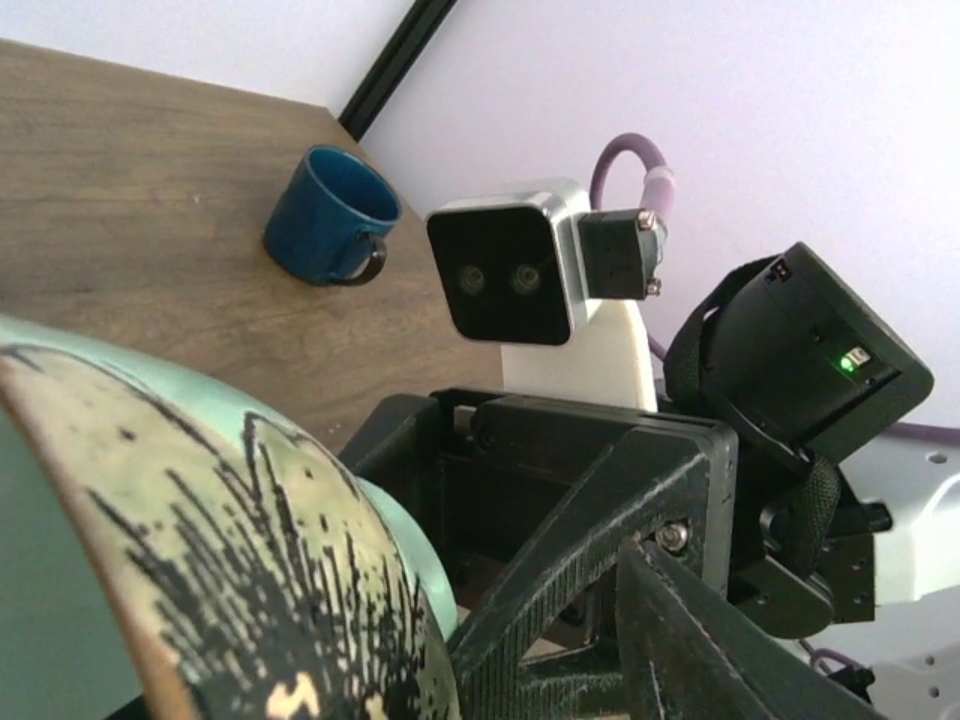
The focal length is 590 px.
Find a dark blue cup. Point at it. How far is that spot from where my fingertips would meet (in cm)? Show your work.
Where the fingertips would meet: at (489, 579), depth ~ 9.5 cm
Dark blue cup: at (335, 213), depth ~ 45.0 cm
Forward = object depth - fingertip depth = 45.0 - 9.5 = 35.5 cm
Right of the fingertips ~ -11.6 cm
Down from the fingertips ~ -15.1 cm
Total distance = sqrt(forward**2 + right**2 + down**2) = sqrt(35.5**2 + (-11.6)**2 + (-15.1)**2) = 40.3 cm
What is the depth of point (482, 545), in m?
0.18
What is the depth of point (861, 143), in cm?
55.7
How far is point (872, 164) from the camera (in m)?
0.56
